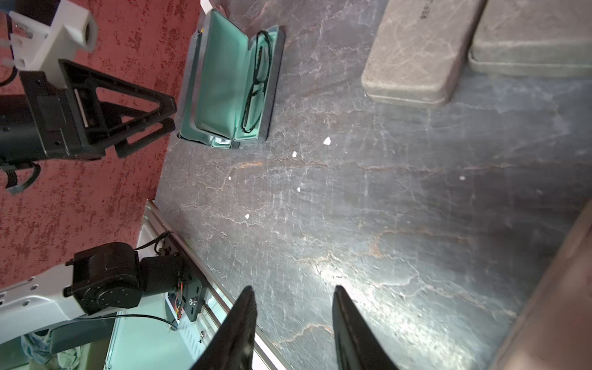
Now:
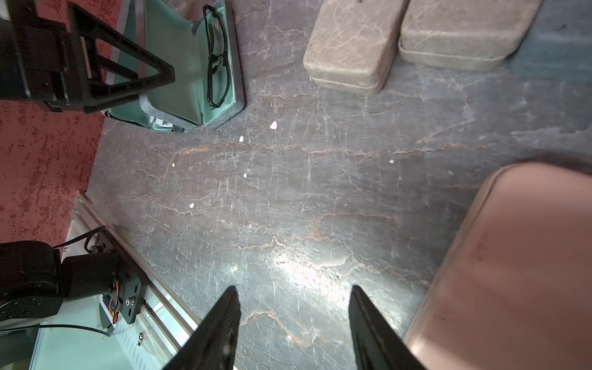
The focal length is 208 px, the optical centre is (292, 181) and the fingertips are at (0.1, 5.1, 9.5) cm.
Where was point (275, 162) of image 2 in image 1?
[330, 176]
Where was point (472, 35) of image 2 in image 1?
[567, 42]
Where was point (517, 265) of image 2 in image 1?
out of view
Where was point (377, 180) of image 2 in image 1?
[445, 198]
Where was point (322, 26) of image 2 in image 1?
[382, 44]
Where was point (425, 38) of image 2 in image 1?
[504, 49]
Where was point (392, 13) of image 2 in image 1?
[462, 26]
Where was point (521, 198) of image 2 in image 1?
out of view
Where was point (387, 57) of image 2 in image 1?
[456, 70]
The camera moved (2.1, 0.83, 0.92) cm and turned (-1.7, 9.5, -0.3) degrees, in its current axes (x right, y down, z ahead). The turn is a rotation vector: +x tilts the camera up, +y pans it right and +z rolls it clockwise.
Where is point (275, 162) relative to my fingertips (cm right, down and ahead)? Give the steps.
Match in image 1: (330, 176)
Lens distortion: small
Corrected for the turn = (330, 176) rotated by (1.7, -9.5, 0.3) degrees = (295, 170)
Shift in x = 295 - 275 = 20 px
Pixels from centre = 295 - 292 = 3 px
Depth = (focal length * move right - pixels from centre * move ahead) / shift = (208 * 2.1 - 3 * 0.92) / 20 = (436.8 - 2.76) / 20 = 434.04 / 20 = 21.7 cm
Right of the camera = (x - centre x) * depth / focal length = (275 - 292) * 21.7 / 208 = -1.8 cm
Down from the camera = (y - centre y) * depth / focal length = (162 - 181) * 21.7 / 208 = -2.0 cm
Offset = (right, down, depth) - fingertips = (-1.8, -2.0, 21.7) - (0.1, 5.1, 9.5) = (-1.9, -7.1, 12.2) cm
Would the fingertips close on that exact spot? no
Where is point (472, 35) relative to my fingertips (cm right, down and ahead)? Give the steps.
Match in image 1: (567, 42)
Lens distortion: small
Corrected for the turn = (567, 42) rotated by (1.7, -9.5, 0.3) degrees = (493, 59)
Shift in y = 59 - 35 = 24 px
Pixels from centre = 59 - 181 = -122 px
Depth = (focal length * move down - pixels from centre * move ahead) / shift = (208 * 0.83 - (-122) * 0.92) / 24 = (172.64 - (-112.24)) / 24 = 284.88 / 24 = 11.9 cm
Right of the camera ~ 10.4 cm
Down from the camera ~ -7.8 cm
Offset = (right, down, depth) - fingertips = (10.4, -7.8, 11.9) - (0.1, 5.1, 9.5) = (10.3, -12.9, 2.4) cm
Would the fingertips close on that exact spot? no
